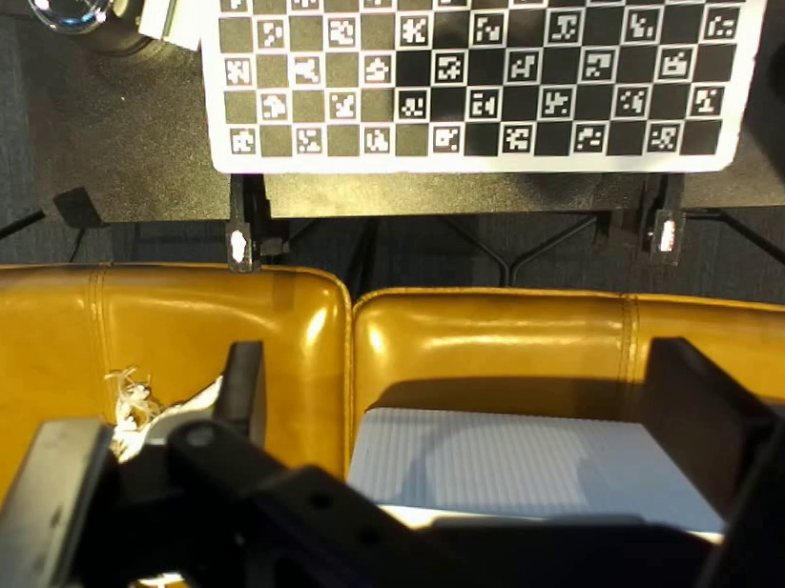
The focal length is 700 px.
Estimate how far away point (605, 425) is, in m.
0.538
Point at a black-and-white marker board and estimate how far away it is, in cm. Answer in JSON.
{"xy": [486, 86], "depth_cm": 38.4}
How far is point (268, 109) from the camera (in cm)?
40.3
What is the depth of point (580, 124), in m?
0.384
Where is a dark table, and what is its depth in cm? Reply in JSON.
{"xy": [134, 138], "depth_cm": 50.3}
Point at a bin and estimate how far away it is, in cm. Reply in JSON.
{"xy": [486, 459], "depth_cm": 48.6}
